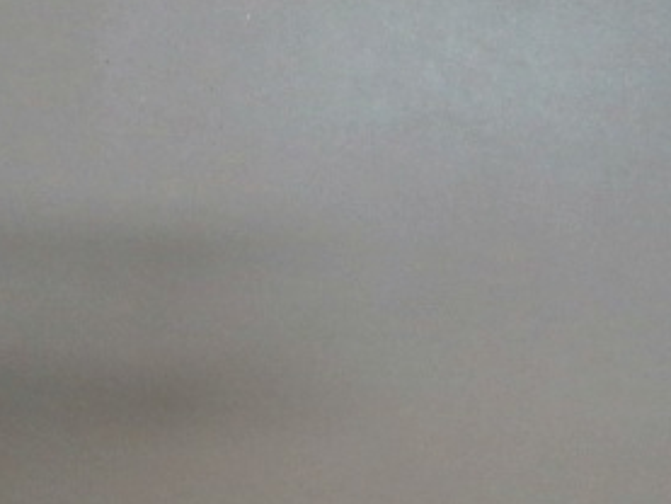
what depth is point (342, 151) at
Around 58.4 cm.

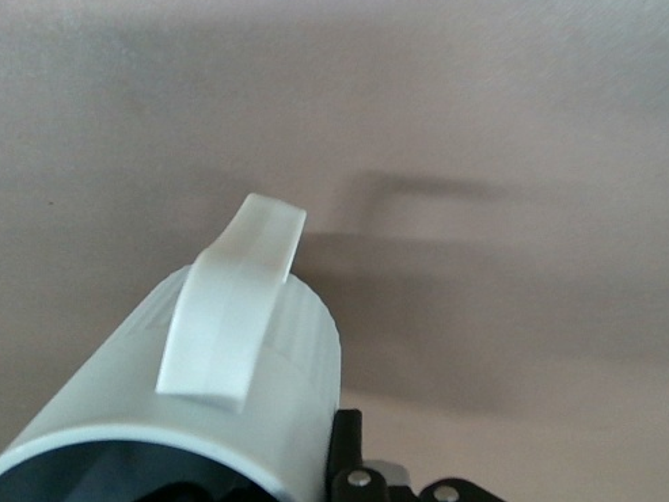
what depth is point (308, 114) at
Around 20.3 cm.

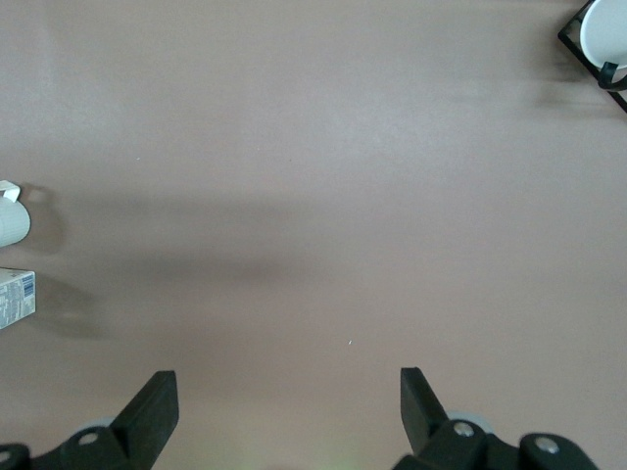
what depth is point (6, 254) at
Around 61.0 cm.

